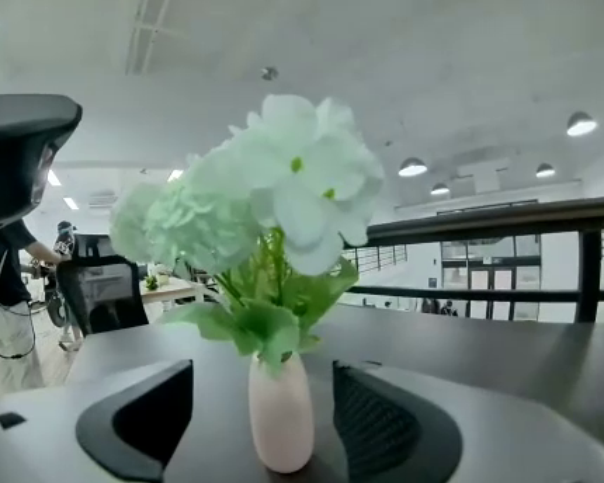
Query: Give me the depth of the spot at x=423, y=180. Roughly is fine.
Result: around 6.4 m
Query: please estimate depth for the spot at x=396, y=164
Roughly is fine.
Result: around 5.7 m
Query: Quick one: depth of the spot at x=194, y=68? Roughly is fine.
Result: around 2.3 m
